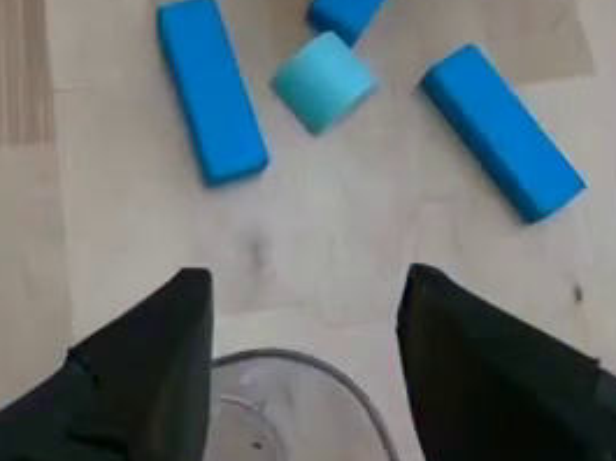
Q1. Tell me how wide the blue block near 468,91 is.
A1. My estimate is 1.1 inches.

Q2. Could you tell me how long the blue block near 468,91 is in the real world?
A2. About 3.0 inches, I think.

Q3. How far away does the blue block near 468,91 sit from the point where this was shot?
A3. It's 12.2 inches away.

